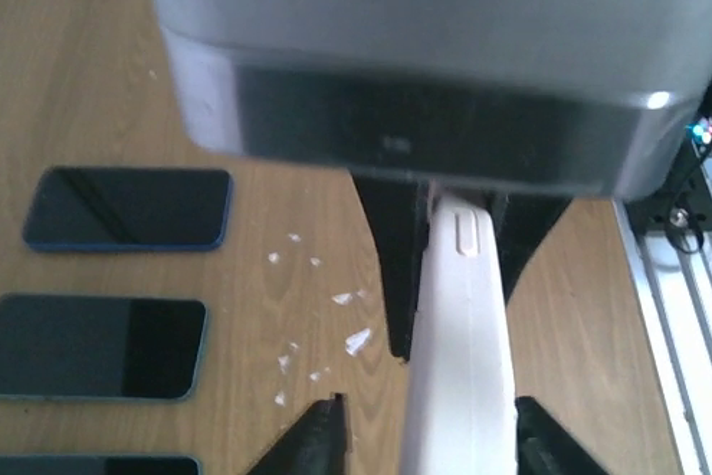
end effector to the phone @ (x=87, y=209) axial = 32.0cm.
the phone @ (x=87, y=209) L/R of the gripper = Left.
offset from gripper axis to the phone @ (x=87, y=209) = Left: 25.4cm and down: 9.7cm.
